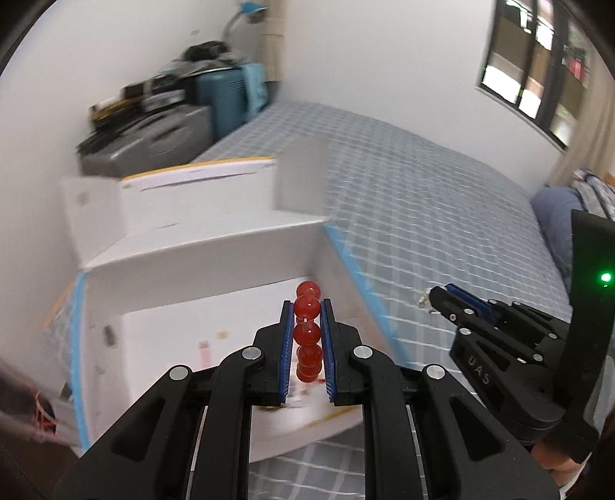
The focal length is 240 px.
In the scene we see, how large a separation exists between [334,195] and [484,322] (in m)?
0.516

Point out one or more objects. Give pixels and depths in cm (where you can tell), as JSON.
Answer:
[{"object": "open white box", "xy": [200, 269], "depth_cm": 28.6}, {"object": "red bead bracelet", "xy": [308, 333]}, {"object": "window", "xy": [531, 65]}, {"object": "blue pillow", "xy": [554, 219]}]

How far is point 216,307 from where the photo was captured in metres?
0.328

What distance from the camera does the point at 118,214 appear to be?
0.351m

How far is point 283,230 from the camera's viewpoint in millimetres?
291

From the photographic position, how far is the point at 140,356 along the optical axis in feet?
0.824

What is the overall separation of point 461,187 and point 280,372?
3.339 ft

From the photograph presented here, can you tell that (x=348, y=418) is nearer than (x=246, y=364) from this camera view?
No

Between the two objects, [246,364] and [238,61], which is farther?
[238,61]

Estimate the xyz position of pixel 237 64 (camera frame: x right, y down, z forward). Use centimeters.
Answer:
(-28.2, -78.3, 72.0)

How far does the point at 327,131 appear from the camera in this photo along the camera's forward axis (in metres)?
0.876

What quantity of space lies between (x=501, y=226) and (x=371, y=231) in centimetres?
62.8

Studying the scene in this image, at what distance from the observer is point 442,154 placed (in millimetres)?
904

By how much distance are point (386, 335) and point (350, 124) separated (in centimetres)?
96.3

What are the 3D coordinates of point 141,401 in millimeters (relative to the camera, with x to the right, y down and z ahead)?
(-46, 41, 44)

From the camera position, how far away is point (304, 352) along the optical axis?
0.106 metres

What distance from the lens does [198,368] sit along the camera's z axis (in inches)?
10.34

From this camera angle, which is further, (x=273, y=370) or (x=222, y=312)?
(x=222, y=312)
